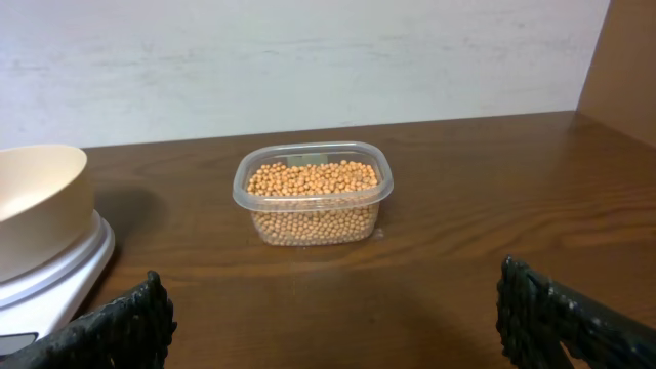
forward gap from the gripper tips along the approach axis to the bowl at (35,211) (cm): 15.0
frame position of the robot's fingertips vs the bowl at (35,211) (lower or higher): lower
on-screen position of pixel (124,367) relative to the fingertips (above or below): below
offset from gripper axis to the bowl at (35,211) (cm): 22.6 to the left / 5.6 down
